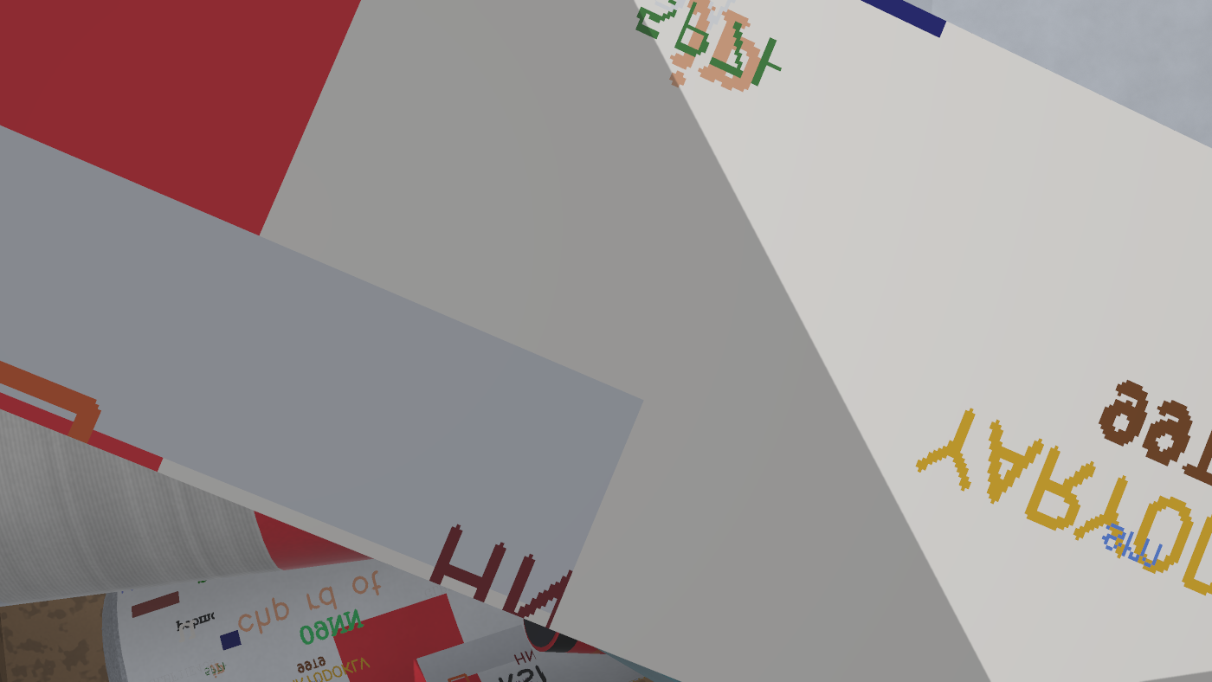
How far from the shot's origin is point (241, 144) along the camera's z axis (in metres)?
0.166

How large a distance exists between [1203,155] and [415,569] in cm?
8.2

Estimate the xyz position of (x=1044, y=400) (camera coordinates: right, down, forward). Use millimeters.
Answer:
(40, 5, 180)

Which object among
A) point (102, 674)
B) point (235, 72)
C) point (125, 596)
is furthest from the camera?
point (102, 674)

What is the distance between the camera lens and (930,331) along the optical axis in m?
0.178

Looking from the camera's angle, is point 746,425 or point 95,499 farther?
point 95,499

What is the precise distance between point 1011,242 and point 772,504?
1.28 inches

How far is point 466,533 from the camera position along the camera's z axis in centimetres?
17.0

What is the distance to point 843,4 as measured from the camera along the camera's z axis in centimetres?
17.6

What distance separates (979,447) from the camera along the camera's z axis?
0.179 metres

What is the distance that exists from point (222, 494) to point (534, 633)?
0.518 ft

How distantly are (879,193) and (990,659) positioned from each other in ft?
0.143

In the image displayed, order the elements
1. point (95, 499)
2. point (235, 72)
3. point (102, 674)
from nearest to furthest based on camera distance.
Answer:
point (235, 72) < point (95, 499) < point (102, 674)

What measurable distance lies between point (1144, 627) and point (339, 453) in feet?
0.249

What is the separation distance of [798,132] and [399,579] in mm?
190

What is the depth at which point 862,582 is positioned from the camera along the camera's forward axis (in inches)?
6.95

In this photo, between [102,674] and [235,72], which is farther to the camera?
[102,674]

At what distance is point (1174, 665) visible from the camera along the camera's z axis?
0.182 metres

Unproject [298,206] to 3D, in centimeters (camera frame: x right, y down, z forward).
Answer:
(-2.6, -1.1, 16.7)

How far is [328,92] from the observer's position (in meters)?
0.167

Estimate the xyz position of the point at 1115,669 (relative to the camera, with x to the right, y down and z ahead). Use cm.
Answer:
(4.7, 3.0, 18.1)

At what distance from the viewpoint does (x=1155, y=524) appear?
18.2 centimetres
